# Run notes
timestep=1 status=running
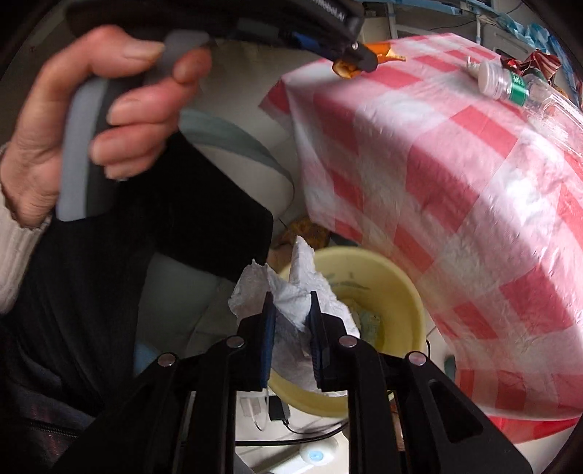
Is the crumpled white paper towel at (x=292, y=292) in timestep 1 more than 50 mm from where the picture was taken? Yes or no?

Yes

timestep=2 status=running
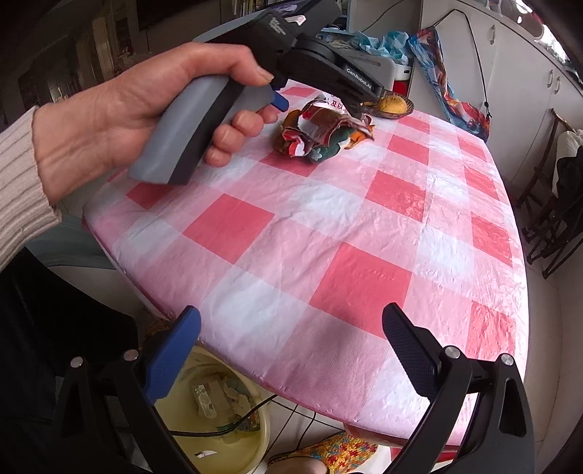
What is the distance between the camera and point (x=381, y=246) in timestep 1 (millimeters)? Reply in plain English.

304 mm or so.

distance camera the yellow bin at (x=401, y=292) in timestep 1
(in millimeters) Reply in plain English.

The depth is 264 mm.

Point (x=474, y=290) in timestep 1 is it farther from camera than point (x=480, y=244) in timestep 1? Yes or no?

Yes

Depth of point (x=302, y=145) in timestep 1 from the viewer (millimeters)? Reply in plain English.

I'd estimate 271 mm.

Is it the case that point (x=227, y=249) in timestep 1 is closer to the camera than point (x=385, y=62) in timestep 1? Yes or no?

No

